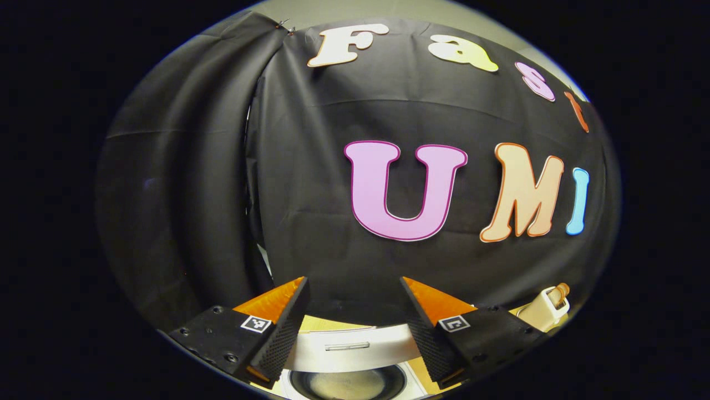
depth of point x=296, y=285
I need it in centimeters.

It's 12.4 cm away.

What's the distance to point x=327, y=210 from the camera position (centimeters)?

The depth is 48.7 cm.

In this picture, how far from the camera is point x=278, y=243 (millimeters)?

Around 493 mm.

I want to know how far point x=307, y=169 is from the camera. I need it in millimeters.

Looks like 467 mm.

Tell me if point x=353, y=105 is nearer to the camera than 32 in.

yes

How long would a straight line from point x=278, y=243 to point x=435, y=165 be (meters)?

That's roughly 0.499 m.

